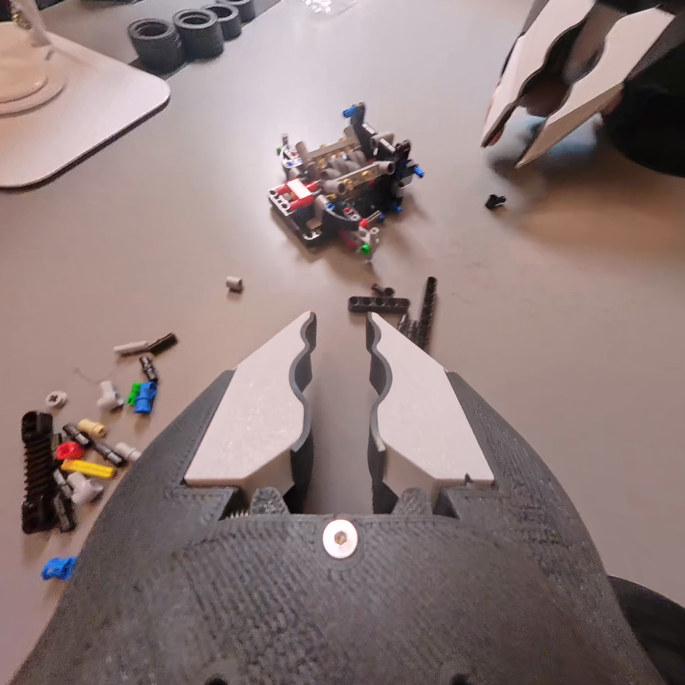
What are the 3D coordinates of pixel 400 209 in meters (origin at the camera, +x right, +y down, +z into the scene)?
(0.043, -0.099, 0.215)

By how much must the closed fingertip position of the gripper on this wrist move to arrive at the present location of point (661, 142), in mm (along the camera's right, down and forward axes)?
(282, -163, 101)

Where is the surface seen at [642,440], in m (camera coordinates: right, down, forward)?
(0.167, 0.055, 0.161)

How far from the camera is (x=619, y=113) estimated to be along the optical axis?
273mm

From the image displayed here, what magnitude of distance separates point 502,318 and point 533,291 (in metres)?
0.04

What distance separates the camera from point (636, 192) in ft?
0.81

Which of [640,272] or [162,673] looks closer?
[162,673]

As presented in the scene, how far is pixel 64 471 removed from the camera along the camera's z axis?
0.449 ft

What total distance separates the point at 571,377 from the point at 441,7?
0.50 metres

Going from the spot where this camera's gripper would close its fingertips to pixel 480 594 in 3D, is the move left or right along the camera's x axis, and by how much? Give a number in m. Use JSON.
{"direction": "right", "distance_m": 0.021}

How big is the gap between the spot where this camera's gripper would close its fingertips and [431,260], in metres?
0.09

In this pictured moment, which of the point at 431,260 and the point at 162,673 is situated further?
the point at 431,260

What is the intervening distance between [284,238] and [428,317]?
0.376ft

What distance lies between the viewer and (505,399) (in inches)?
6.56

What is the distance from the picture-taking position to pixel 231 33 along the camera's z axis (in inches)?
12.24

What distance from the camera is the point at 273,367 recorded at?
9.6cm

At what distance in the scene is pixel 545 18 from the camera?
18.7 centimetres

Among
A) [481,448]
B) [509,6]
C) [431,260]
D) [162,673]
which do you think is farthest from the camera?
[509,6]

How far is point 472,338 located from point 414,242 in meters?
0.08

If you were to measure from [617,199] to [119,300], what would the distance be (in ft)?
1.27

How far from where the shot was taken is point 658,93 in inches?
10.03

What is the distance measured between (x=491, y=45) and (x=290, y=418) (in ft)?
1.62

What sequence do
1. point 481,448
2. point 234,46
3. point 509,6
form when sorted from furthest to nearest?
point 509,6, point 234,46, point 481,448

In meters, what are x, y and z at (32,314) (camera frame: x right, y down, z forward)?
(-0.184, -0.016, 0.170)

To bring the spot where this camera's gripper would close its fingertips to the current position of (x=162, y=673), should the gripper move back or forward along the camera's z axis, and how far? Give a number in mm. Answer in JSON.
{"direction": "back", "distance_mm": 116}

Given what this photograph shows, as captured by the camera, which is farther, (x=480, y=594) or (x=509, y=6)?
(x=509, y=6)

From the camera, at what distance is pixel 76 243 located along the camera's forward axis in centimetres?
19.3
